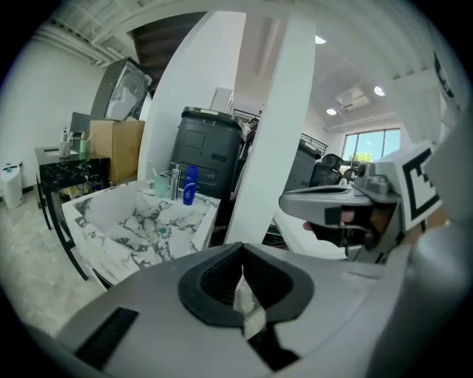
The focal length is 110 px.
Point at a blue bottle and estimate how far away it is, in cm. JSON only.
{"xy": [190, 184], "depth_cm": 45.7}
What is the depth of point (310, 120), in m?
4.53
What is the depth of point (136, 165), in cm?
73.7
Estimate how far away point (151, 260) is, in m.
0.28
